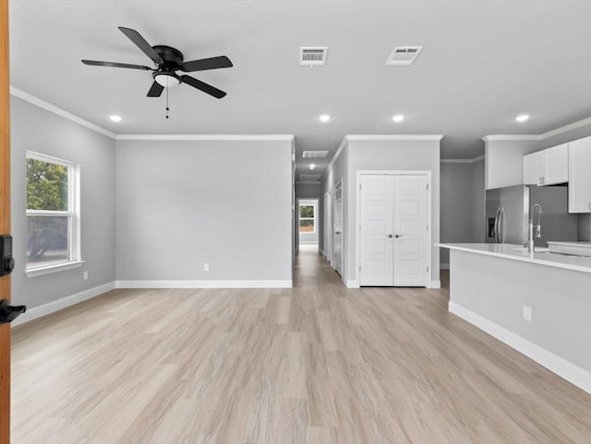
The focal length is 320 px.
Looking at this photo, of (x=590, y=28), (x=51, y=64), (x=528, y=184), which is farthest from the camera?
(x=528, y=184)

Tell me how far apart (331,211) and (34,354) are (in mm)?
6630

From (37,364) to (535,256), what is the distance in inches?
170

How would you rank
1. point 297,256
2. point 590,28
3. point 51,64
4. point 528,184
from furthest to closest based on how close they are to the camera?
point 297,256, point 528,184, point 51,64, point 590,28

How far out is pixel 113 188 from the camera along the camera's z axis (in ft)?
18.3

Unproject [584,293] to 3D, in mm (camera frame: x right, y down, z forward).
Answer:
(2117, 525, 2315)

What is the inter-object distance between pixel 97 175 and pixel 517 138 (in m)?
7.16

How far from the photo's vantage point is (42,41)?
270 cm

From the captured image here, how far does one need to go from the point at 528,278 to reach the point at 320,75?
9.07 ft

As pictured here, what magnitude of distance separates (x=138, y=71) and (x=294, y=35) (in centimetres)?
171

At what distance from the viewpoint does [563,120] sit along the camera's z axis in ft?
15.4

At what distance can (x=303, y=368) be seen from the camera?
8.46 feet

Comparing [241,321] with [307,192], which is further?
[307,192]

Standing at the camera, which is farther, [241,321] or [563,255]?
[241,321]

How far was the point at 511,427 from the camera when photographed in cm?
184

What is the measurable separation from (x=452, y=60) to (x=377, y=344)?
2.78m

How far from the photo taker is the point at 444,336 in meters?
3.28

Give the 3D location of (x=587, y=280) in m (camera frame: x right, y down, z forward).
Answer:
(2.11, 0.42, 2.29)

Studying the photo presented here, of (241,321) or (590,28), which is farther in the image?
(241,321)

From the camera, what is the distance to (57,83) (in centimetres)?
352

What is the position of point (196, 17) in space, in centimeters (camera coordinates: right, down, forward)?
(-73, -151, 236)

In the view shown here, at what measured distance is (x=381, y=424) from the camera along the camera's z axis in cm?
188

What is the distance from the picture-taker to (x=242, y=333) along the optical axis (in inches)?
134
